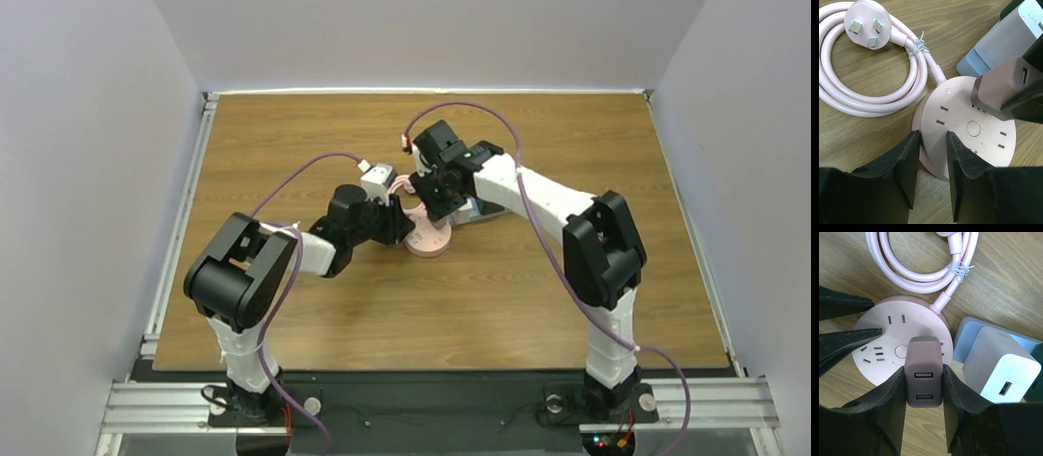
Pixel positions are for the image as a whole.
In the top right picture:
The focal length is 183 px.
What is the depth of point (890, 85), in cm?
17.1
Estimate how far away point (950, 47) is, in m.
0.21
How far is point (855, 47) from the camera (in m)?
0.17
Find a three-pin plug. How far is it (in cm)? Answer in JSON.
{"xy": [864, 21], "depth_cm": 14.8}
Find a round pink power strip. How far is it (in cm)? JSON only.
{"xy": [976, 135], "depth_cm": 16.9}
